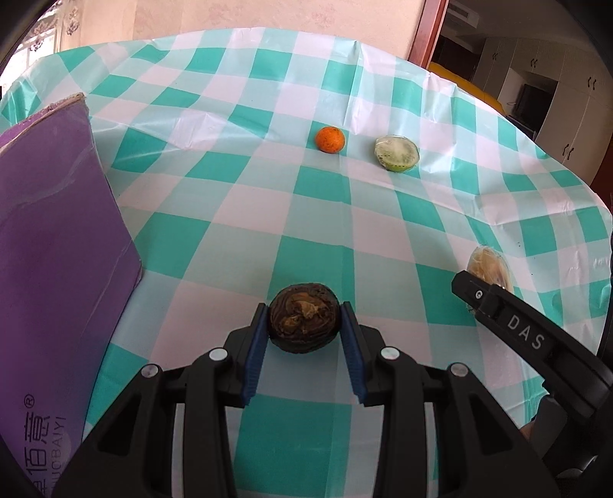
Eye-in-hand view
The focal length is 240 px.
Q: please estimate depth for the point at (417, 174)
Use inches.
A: 12 in
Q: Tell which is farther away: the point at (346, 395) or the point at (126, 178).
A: the point at (126, 178)
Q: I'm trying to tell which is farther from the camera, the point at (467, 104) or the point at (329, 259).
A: the point at (467, 104)
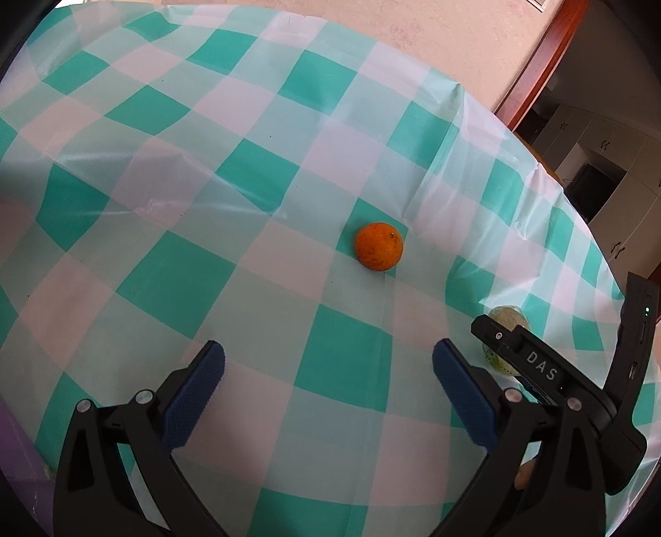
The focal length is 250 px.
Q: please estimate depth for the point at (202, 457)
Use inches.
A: 3 in
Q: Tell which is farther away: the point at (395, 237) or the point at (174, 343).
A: the point at (395, 237)
